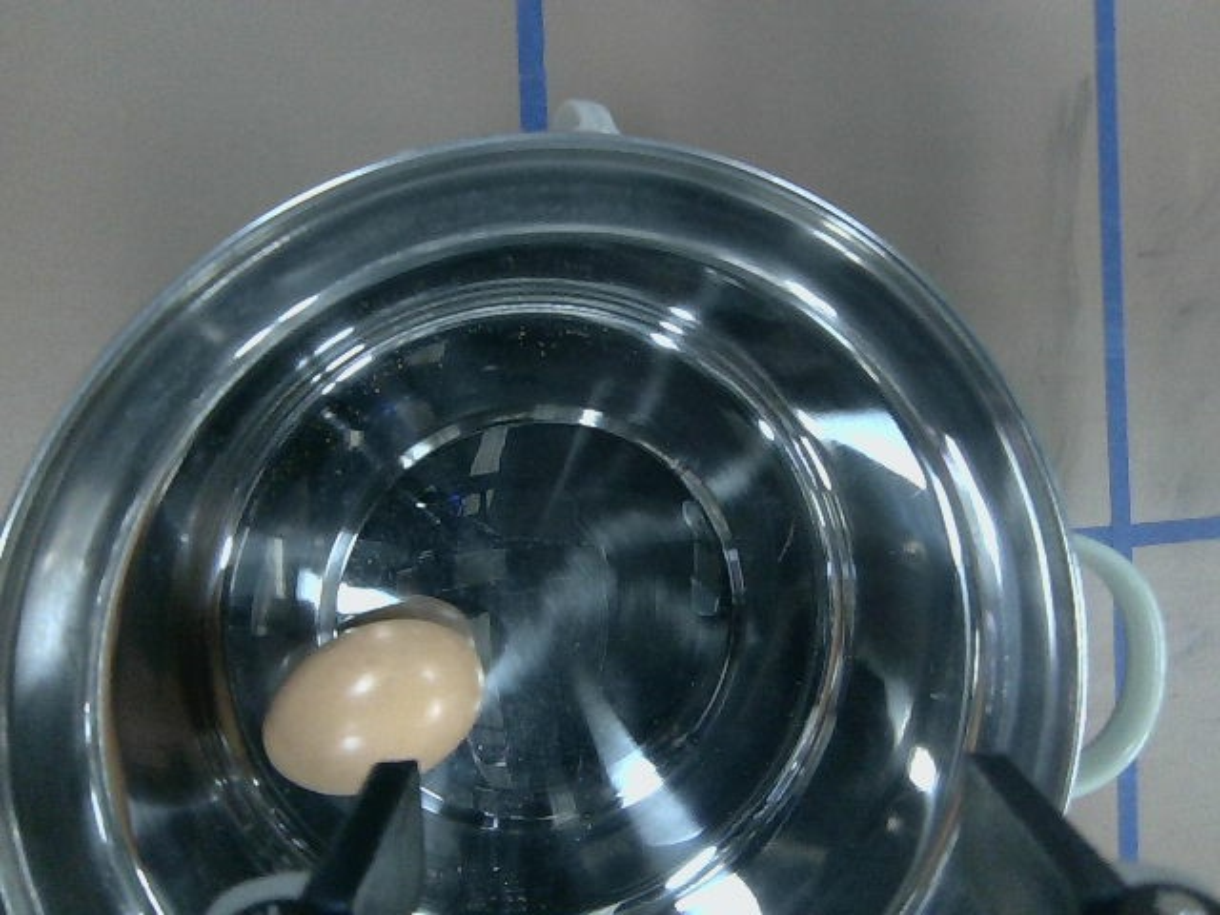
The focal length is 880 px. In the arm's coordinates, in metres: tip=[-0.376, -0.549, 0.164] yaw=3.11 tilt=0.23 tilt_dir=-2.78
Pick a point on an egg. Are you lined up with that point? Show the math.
Egg: at (391, 691)
Spot straight below the gripper: (565, 628)
Error right in the picture ≈ -0.055 m
Error up in the picture ≈ -0.011 m
Picture right, in the arm's axes = (cos(yaw), sin(yaw)) = (cos(3.11), sin(3.11)) = (-1.000, 0.032)
Picture up, in the arm's axes = (-sin(yaw), cos(yaw)) = (-0.032, -1.000)
Move = error right * picture right + error up * picture up = -0.055 * (-1.000, 0.032) + (-0.011) * (-0.032, -1.000) = (0.055, 0.009) m
Target = tip + move = (-0.376, -0.549) + (0.055, 0.009) = (-0.321, -0.540) m
Distance to move = sqrt(0.055^2 + 0.009^2) = 0.056 m
Lined up (within 0.02 m)? 0.056 >= 0.02, so no
